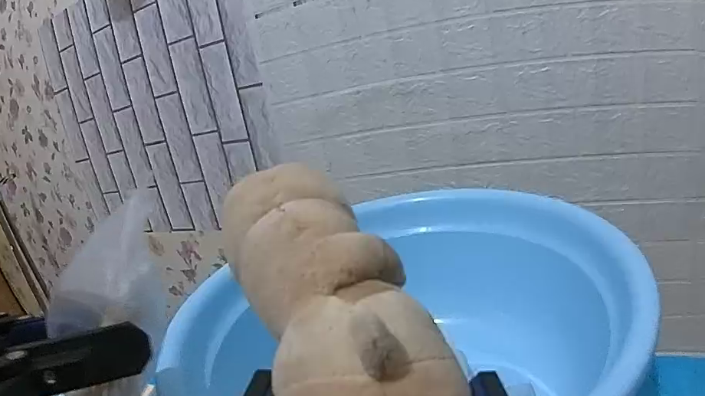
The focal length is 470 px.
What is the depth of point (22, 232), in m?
1.32
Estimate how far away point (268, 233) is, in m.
0.12
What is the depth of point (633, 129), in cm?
59.7
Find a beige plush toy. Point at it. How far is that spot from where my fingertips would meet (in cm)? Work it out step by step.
Where the fingertips would meet: pixel (380, 387), depth ≈ 12.9 cm
Beige plush toy: pixel (366, 378), depth ≈ 9.4 cm
Ahead = object depth - fingertip depth = 9.4 - 12.9 = -3.5 cm
Right of the fingertips ≈ -0.3 cm
Down from the fingertips ≈ -1.2 cm
Distance = √(ahead² + right² + down²) = √((-3.5)² + (-0.3)² + (-1.2)²) = 3.7 cm
